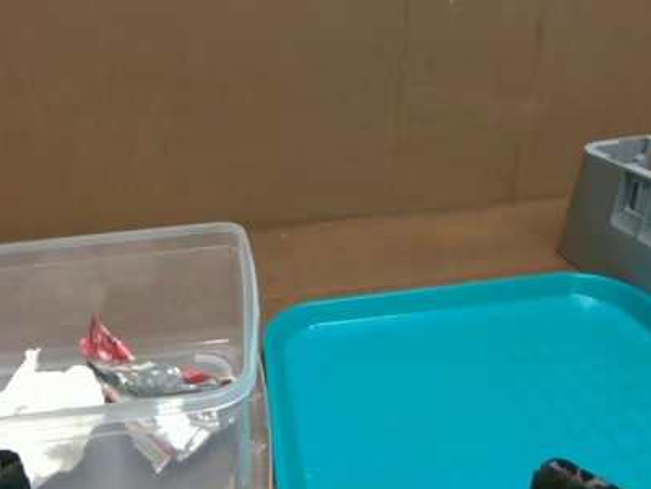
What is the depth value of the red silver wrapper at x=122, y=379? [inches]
13.0 inches.
